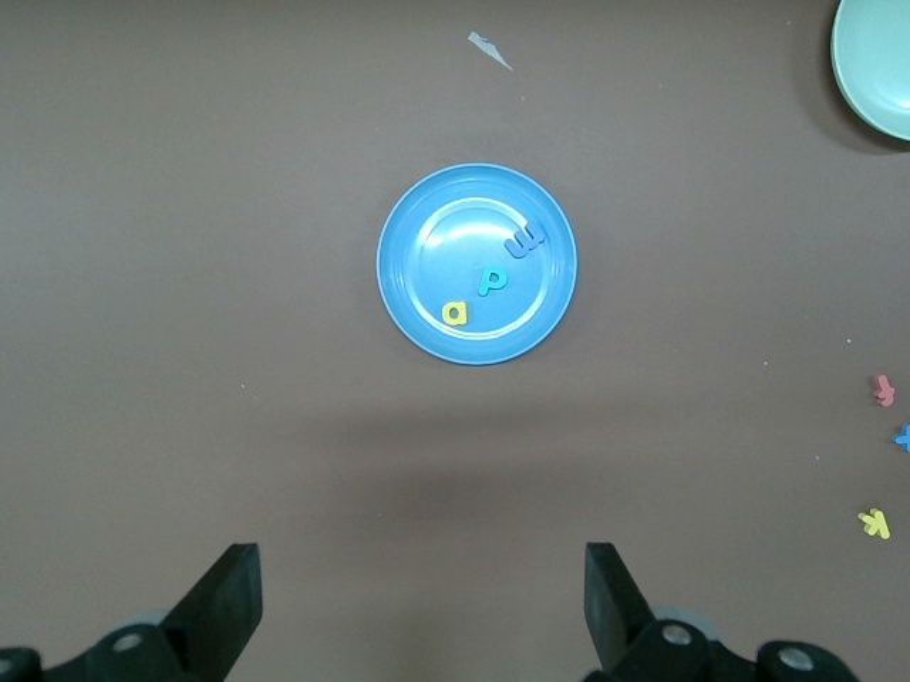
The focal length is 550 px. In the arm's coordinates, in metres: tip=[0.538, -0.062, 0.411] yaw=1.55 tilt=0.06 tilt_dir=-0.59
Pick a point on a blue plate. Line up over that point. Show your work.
Blue plate: pixel (475, 255)
Going straight down, the gripper lands at: (462, 353)
Error right in the image: about 0.015 m
Error up in the image: about 0.099 m
Image right, in the arm's axes = (cos(yaw), sin(yaw)) = (cos(1.55), sin(1.55)) = (0.021, 1.000)
Image up, in the arm's axes = (-sin(yaw), cos(yaw)) = (-1.000, 0.021)
Move = error right * image right + error up * image up = 0.015 * (0.021, 1.000) + 0.099 * (-1.000, 0.021) = (-0.099, 0.017) m
Target = tip + move = (0.538, -0.062) + (-0.099, 0.017) = (0.439, -0.045) m
Length of the move = sqrt((-0.099)^2 + 0.017^2) = 0.100 m
Already lined up (within 0.02 m)? 0.100 >= 0.02, so no
